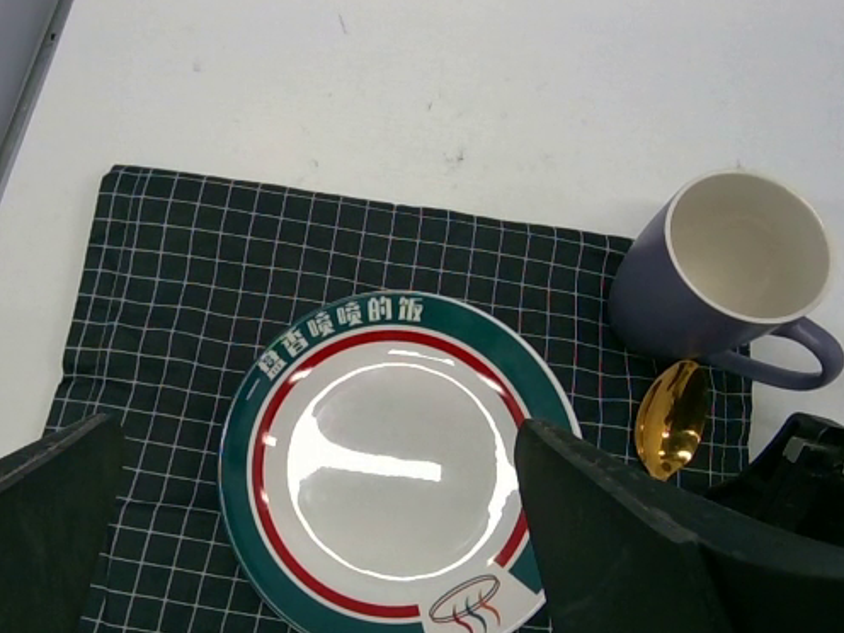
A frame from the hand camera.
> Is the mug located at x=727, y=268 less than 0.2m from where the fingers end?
no
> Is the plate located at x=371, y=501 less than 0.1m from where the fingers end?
no
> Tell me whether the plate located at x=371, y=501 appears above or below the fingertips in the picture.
below
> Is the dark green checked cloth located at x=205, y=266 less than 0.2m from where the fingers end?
no
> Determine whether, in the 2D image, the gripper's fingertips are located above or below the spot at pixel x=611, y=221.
below
